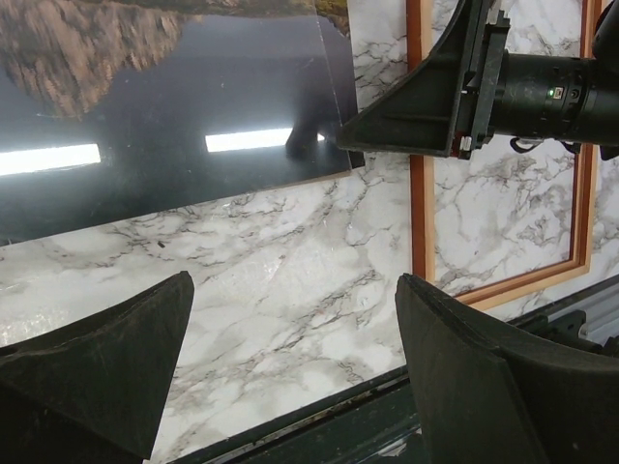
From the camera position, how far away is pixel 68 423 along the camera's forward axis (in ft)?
0.24

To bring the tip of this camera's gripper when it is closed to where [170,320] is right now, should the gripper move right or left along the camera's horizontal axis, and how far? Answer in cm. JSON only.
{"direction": "left", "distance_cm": 4.1}

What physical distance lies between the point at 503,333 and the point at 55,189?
0.876 feet

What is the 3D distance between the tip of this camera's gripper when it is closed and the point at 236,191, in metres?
0.17

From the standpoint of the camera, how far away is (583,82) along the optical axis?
0.24 metres

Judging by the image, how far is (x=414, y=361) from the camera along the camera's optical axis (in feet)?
0.41

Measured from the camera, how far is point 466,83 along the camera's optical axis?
24.8 cm

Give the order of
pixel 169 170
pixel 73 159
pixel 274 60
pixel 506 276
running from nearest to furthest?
1. pixel 73 159
2. pixel 169 170
3. pixel 274 60
4. pixel 506 276

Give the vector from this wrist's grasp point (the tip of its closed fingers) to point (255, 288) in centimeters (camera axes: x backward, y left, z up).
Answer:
(-17.4, 4.1, -2.5)

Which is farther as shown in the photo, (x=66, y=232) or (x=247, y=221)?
(x=247, y=221)

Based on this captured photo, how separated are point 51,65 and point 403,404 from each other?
444 millimetres

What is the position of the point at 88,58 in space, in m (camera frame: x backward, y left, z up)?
(-0.241, 0.144, 0.115)

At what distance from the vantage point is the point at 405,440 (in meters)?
0.43

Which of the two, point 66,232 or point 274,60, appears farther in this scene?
point 274,60

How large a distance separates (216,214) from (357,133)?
0.12 meters

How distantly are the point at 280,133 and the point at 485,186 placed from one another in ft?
0.89

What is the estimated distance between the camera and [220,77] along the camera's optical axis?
28.2 cm

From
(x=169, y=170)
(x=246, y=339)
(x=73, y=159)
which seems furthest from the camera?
(x=246, y=339)

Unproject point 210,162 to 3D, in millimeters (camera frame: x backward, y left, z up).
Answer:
(-287, 77, 56)

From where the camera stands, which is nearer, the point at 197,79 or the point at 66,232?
the point at 66,232

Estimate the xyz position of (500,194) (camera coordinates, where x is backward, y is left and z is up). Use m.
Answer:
(-0.464, -0.232, 0.052)

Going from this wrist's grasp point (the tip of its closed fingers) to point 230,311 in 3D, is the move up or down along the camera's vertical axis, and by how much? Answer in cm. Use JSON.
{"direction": "down", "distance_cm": 4.4}

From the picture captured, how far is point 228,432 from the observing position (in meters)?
0.33

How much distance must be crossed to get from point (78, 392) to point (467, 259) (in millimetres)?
440

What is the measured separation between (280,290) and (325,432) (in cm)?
16.2

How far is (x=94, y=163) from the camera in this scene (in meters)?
0.25

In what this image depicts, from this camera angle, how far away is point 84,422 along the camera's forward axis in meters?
0.08
